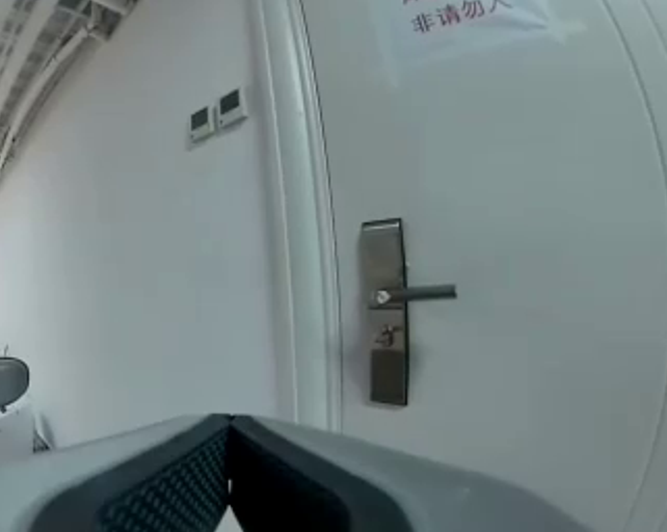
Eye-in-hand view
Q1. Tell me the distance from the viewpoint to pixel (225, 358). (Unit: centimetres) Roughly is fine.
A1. 71

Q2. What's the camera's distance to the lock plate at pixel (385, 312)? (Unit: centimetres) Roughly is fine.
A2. 56

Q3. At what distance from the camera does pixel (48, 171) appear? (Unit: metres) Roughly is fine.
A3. 1.20

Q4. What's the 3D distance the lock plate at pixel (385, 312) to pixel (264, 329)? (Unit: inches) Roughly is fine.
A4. 10

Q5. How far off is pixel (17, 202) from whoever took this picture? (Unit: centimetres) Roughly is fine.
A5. 153

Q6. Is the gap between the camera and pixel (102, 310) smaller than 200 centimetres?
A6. Yes

